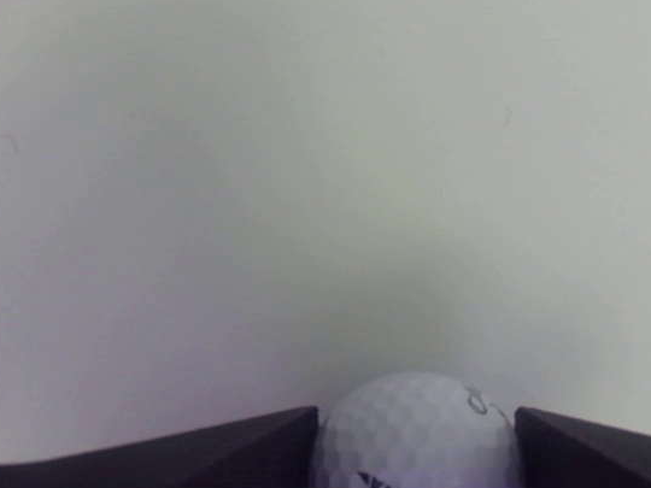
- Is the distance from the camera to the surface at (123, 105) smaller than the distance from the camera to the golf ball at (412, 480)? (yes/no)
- No
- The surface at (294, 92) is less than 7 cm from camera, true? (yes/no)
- No
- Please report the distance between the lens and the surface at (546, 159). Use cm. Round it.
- It's 15 cm away.
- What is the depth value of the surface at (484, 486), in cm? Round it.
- Looks like 11 cm.
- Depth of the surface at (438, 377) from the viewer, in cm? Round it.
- It's about 12 cm away.
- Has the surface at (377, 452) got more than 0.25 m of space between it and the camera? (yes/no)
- No
